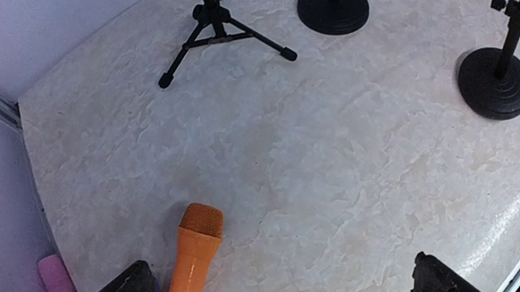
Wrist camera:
<question>If we keep only the pixel columns to the left of the orange plastic microphone at (201, 227)'s center, is the pink microphone at (52, 269)'s center kept?</question>
<answer>yes</answer>
<question>Relative to the gripper in the camera image, which side does the pink microphone at (52, 269) occupy, left or right?</question>
<answer>left</answer>
